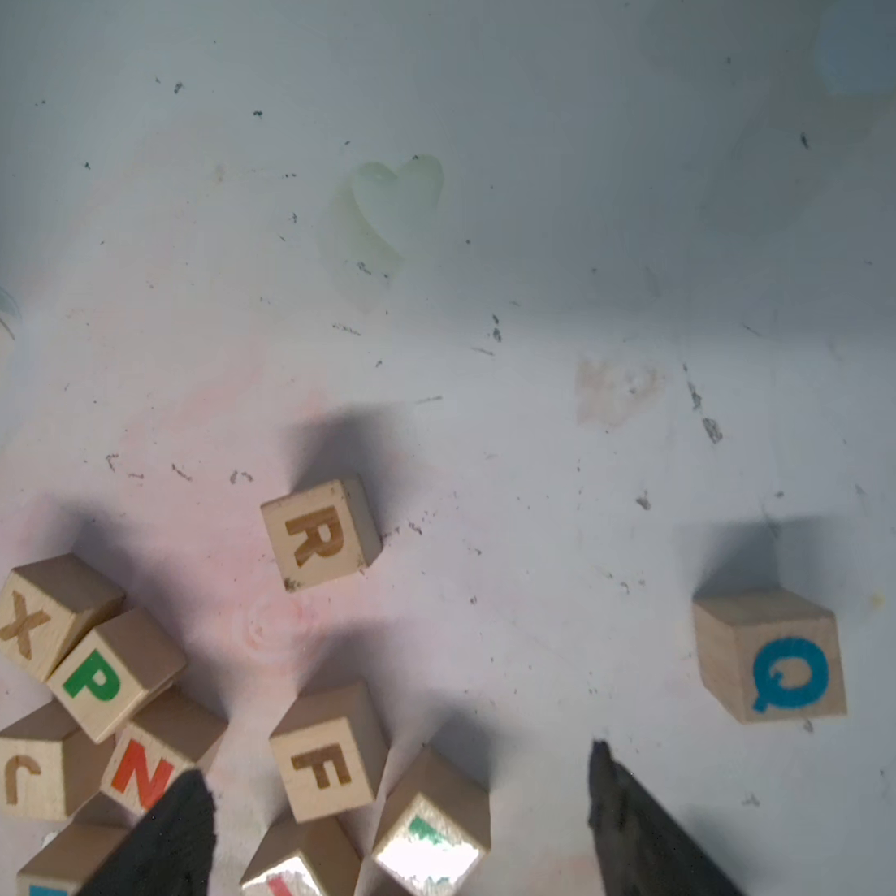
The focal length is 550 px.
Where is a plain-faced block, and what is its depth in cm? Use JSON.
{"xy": [57, 595], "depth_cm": 20.2}
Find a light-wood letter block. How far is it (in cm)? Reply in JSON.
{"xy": [51, 765], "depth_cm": 20.4}
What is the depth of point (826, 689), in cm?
16.3
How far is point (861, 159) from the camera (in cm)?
18.1
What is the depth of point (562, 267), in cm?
19.6
